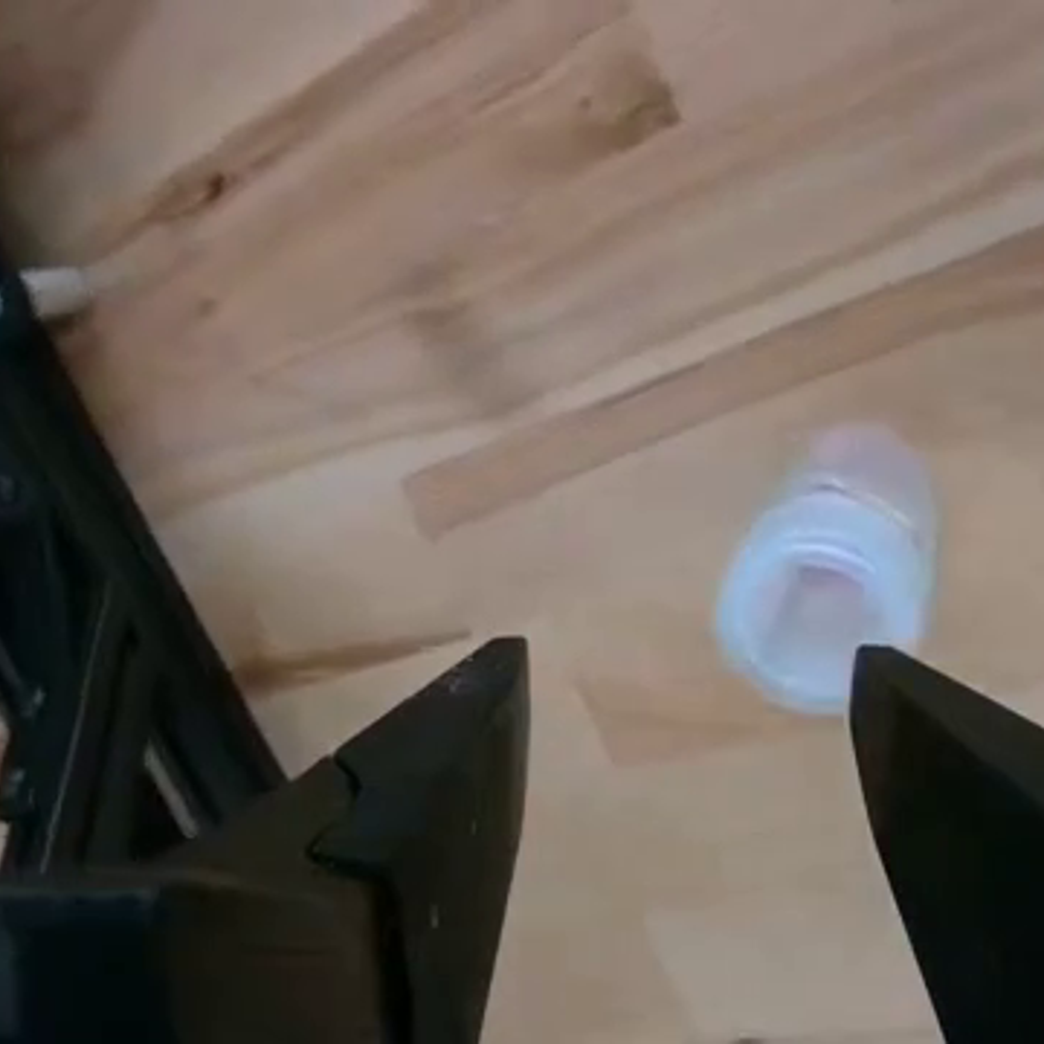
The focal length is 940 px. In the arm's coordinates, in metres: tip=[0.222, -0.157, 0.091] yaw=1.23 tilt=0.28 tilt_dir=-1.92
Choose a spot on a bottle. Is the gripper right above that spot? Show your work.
Bottle: at (825, 593)
Going straight down, the gripper lands at: (755, 574)
Offset right in the image ≈ 0.011 m
Offset up in the image ≈ -0.002 m
Image right, in the arm's axes = (cos(yaw), sin(yaw)) = (cos(1.23), sin(1.23)) = (0.334, 0.942)
Image up, in the arm's axes = (-sin(yaw), cos(yaw)) = (-0.942, 0.334)
Move = offset right × image right + offset up × image up = 0.011 × (0.334, 0.942) + (-0.002) × (-0.942, 0.334) = (0.006, 0.010) m
Target = tip + move = (0.222, -0.157) + (0.006, 0.010) = (0.228, -0.147) m
Length of the move = √(0.006² + 0.010²) = 0.012 m
Lined up (within 0.02 m)? 0.012 < 0.02, so yes
